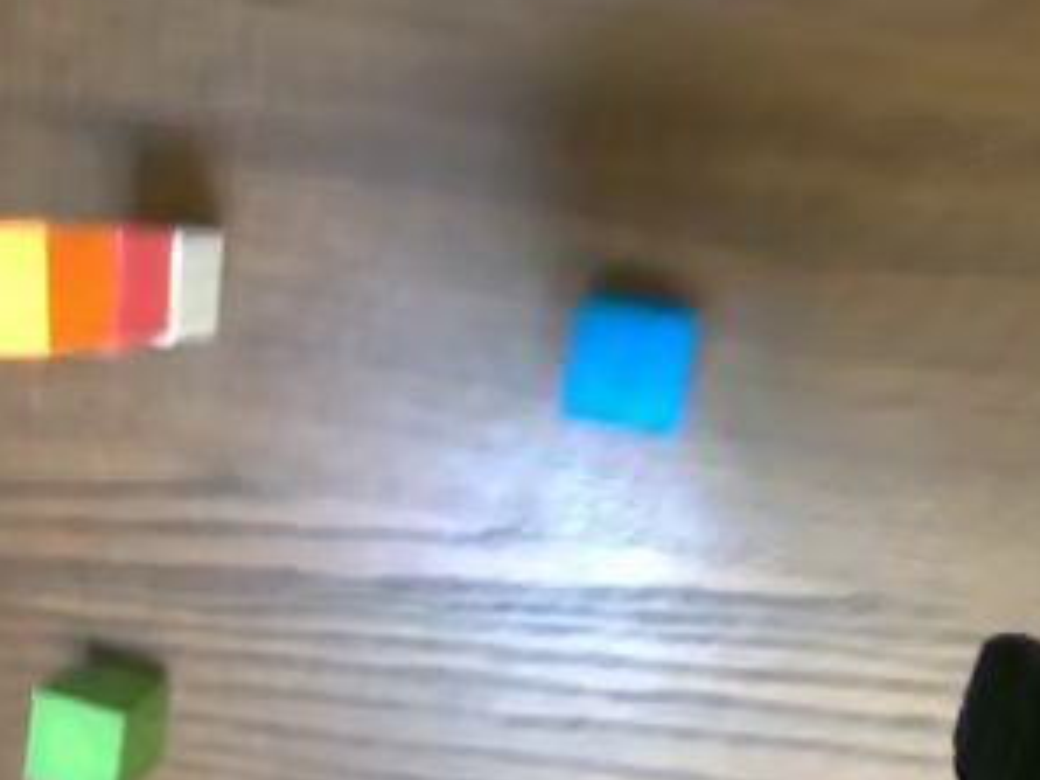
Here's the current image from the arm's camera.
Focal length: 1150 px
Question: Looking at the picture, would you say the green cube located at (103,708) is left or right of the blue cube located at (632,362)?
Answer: Left.

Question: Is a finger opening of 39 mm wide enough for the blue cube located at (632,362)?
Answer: Yep.

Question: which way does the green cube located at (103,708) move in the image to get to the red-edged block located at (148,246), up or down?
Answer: Up.

